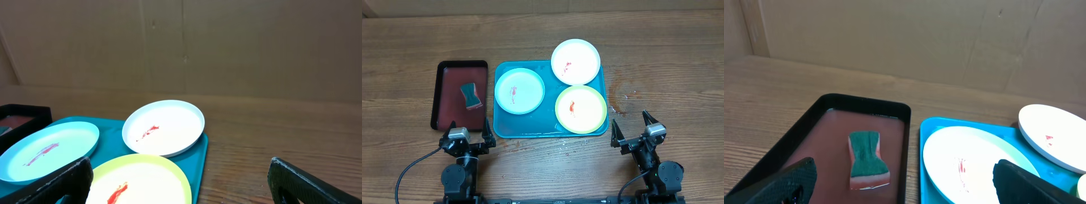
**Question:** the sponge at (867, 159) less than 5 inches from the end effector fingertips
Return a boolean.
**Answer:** false

